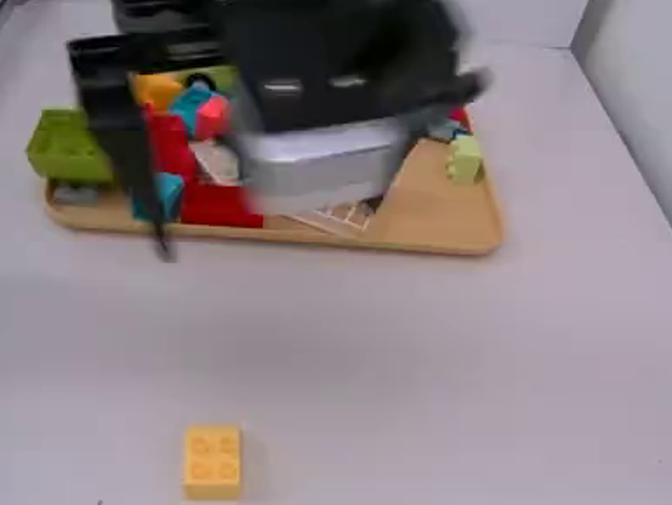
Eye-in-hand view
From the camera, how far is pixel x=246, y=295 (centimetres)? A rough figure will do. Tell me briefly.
Around 50 centimeters.
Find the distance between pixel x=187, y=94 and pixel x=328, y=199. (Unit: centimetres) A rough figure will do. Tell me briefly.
That's roughly 47 centimeters.
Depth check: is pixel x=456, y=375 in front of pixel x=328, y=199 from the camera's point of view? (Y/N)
N
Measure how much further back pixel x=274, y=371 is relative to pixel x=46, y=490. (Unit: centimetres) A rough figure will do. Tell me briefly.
Around 8 centimeters, I think.
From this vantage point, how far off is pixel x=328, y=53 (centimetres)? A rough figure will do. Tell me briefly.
Maybe 20 centimeters.
